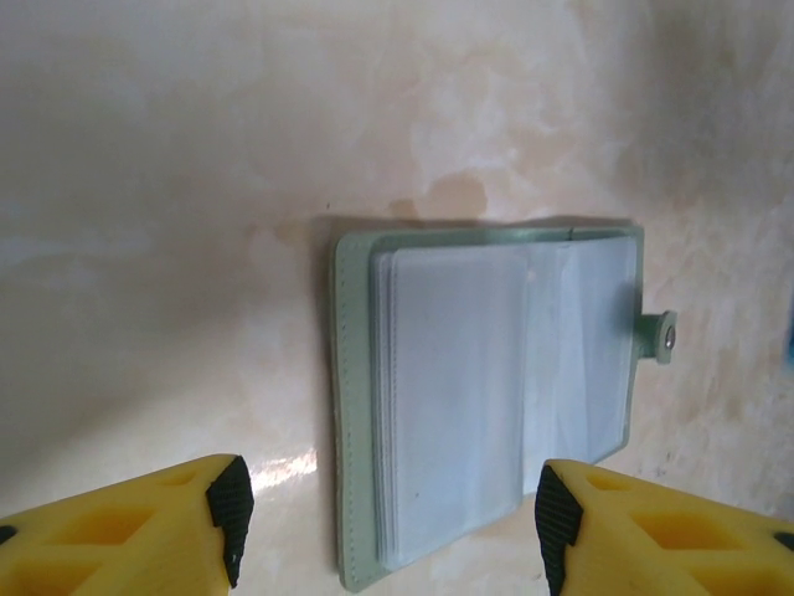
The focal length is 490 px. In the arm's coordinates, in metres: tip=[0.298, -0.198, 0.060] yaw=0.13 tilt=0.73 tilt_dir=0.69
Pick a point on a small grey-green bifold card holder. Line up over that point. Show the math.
Small grey-green bifold card holder: at (489, 347)
Where the gripper would land: (287, 416)
Error right in the picture ≈ 0.068 m
Error up in the picture ≈ 0.013 m
Picture right, in the arm's axes = (cos(yaw), sin(yaw)) = (cos(0.13), sin(0.13)) = (0.992, 0.130)
Picture up, in the arm's axes = (-sin(yaw), cos(yaw)) = (-0.130, 0.992)
Move = error right · picture right + error up · picture up = 0.068 · (0.992, 0.130) + 0.013 · (-0.130, 0.992) = (0.066, 0.022) m
New position = tip + move = (0.298, -0.198) + (0.066, 0.022) = (0.364, -0.176) m
Distance to move = √(0.066² + 0.022²) = 0.070 m
Lined up to begin with (within 0.02 m)? 0.070 ≥ 0.02, so no
